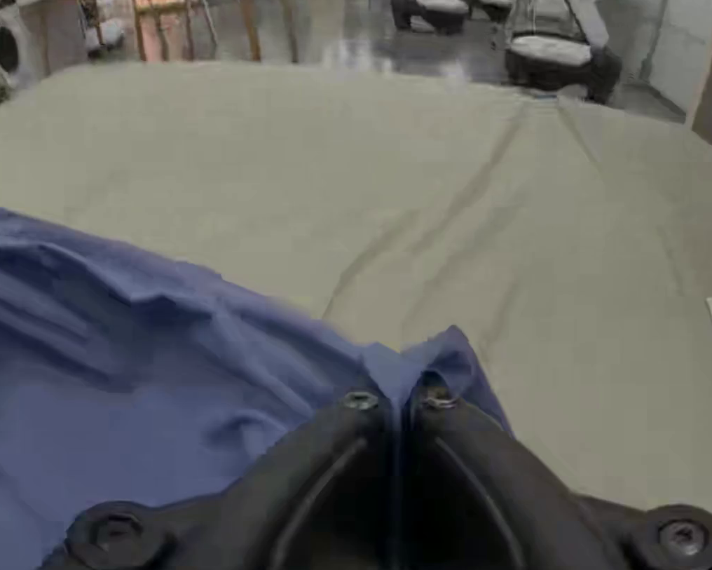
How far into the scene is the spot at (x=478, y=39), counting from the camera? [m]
2.991 m
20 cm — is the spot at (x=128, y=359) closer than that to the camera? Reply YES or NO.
NO
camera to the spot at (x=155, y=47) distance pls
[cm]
295.7 cm
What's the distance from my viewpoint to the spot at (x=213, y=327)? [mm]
302 mm
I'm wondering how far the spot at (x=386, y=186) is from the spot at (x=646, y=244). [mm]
349 mm
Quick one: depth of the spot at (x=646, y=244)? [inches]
16.1 in
